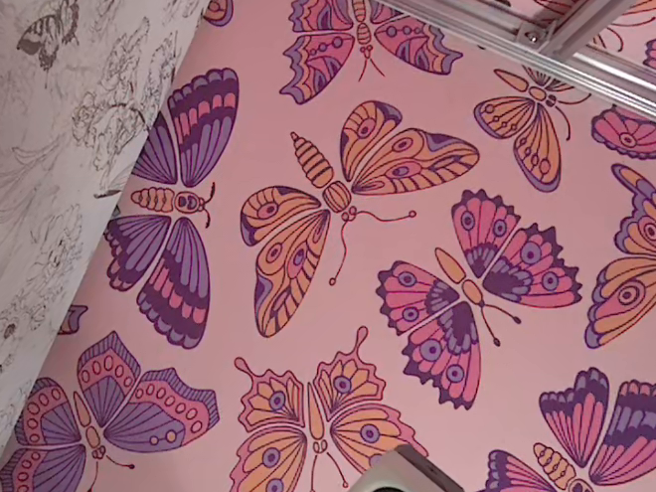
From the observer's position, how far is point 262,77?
0.83 m

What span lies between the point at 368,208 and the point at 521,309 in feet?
0.67

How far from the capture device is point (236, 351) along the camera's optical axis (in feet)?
2.59

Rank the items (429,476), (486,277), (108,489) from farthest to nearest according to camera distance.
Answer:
(486,277)
(108,489)
(429,476)

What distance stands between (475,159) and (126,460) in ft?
1.75

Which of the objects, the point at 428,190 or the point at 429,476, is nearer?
the point at 429,476

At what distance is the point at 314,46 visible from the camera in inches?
33.12

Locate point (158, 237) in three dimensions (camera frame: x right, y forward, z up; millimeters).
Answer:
(-211, 792, 11)

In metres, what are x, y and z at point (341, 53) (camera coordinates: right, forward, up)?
(0.009, 0.844, 0.225)

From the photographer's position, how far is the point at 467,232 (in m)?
0.84

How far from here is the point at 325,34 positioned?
0.84 m

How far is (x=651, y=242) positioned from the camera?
2.839 feet

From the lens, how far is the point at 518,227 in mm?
848

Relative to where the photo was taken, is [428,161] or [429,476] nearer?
[429,476]

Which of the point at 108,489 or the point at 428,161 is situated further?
the point at 428,161

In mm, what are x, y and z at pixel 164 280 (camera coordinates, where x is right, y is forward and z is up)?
(-202, 787, -39)

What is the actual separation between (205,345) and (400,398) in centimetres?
23.2

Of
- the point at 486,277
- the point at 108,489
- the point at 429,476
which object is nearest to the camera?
the point at 429,476

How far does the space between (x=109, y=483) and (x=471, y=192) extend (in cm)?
53.6

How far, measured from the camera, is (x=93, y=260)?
2.563ft

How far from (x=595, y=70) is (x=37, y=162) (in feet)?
2.17

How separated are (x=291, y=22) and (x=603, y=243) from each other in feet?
1.45

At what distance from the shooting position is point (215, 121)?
32.11 inches
